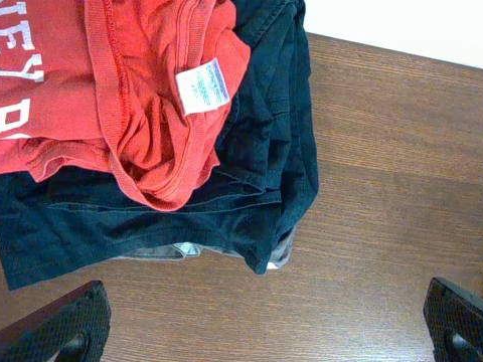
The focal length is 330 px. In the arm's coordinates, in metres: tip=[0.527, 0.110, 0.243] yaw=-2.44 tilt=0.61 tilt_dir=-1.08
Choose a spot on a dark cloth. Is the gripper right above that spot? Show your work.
Dark cloth: pixel (68, 221)
Going straight down, the gripper lands at: (235, 249)
Error right in the picture ≈ -0.139 m
Error up in the picture ≈ 0.022 m
Picture right, in the arm's axes = (cos(yaw), sin(yaw)) = (cos(-2.44), sin(-2.44)) = (-0.764, -0.645)
Picture up, in the arm's axes = (-sin(yaw), cos(yaw)) = (0.645, -0.764)
Move = error right × picture right + error up × picture up = -0.139 × (-0.764, -0.645) + 0.022 × (0.645, -0.764) = (0.120, 0.073) m
Goal = tip + move = (0.527, 0.110) + (0.120, 0.073) = (0.647, 0.183) m
Distance to move = √(0.120² + 0.073²) = 0.140 m
Lined up (within 0.02 m)? 0.140 ≥ 0.02, so no
